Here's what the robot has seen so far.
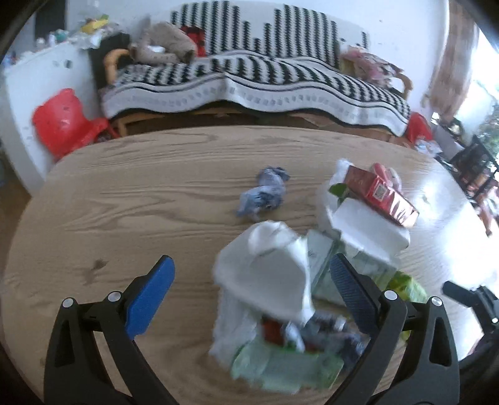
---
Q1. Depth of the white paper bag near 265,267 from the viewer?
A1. 11.6 centimeters

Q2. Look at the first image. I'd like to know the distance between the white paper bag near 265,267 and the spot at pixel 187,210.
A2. 13.9 centimeters

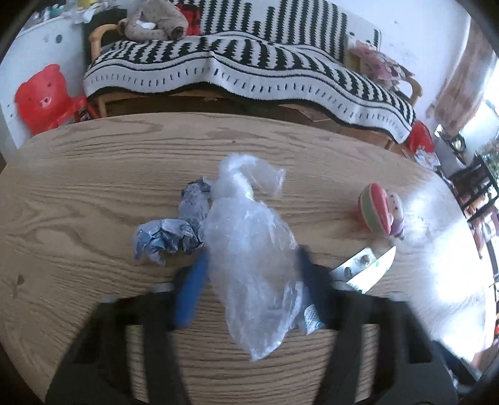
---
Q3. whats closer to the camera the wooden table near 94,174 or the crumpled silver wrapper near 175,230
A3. the crumpled silver wrapper

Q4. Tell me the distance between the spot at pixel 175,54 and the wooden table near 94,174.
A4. 62.3 centimeters

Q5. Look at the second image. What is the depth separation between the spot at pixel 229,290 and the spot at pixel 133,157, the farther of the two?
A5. 9.9 centimeters

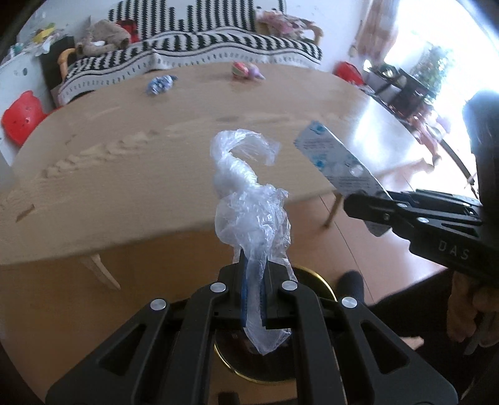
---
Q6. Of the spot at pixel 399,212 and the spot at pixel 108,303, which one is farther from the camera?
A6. the spot at pixel 108,303

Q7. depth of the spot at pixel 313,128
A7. 15.1 centimeters

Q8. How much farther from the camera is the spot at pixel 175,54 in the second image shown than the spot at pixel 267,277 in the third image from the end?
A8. 39.4 centimeters

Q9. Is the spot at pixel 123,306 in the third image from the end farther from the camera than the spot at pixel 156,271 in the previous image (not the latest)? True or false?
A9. false

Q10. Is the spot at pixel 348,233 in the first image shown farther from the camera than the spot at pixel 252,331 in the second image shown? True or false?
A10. true

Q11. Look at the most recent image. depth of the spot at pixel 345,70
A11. 170.9 centimeters

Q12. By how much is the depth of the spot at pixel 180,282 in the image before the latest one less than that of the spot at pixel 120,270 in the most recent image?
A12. 43.8 centimeters

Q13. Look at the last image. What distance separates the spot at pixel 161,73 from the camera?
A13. 41.7 centimeters

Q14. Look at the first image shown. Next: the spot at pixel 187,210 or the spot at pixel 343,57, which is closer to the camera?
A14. the spot at pixel 187,210

